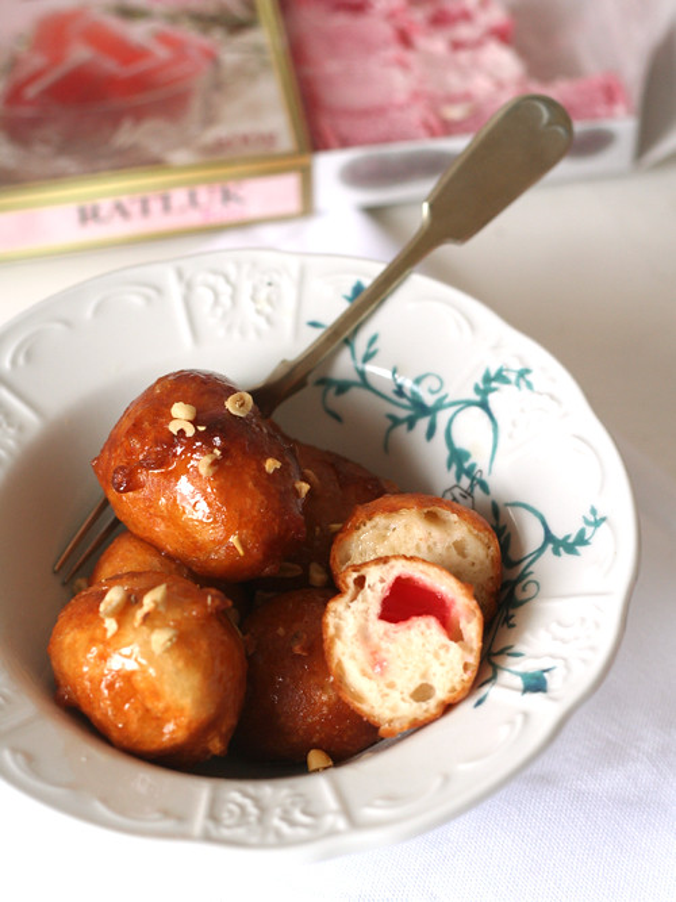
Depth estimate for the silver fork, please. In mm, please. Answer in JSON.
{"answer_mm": 392}

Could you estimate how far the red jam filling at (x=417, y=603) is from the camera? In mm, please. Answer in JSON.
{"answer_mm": 325}

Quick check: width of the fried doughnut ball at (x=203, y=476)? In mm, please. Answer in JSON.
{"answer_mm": 50}

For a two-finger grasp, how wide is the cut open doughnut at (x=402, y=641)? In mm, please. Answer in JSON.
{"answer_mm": 38}

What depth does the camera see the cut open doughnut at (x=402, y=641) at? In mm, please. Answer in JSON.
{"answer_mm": 323}

